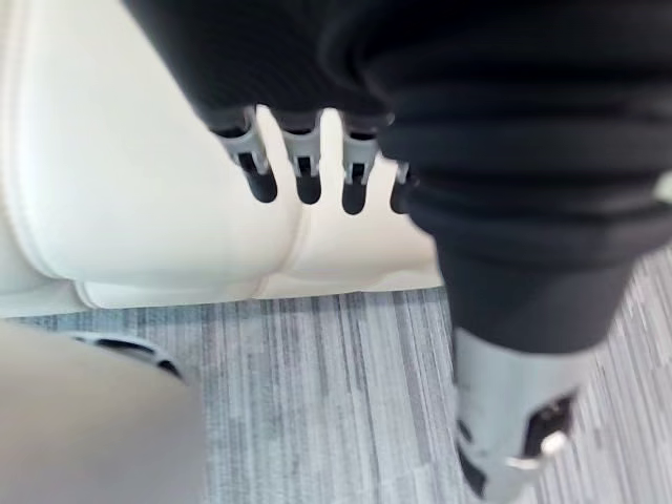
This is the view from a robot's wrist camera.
In this image, the depth of the surface at 465,415 is roughly 6.7 centimeters.
Between the surface at 13,483 and the surface at 227,379, the one that lies farther from the camera is the surface at 227,379.
Taking depth into account, the surface at 323,363 and the surface at 227,379 are 17.6 centimeters apart.
In the real scene, the surface at 214,391 and the surface at 23,405 are separated by 45.1 centimeters, point to point.
In the depth comparison of the surface at 235,479 and the surface at 323,363, the closer one is the surface at 235,479.
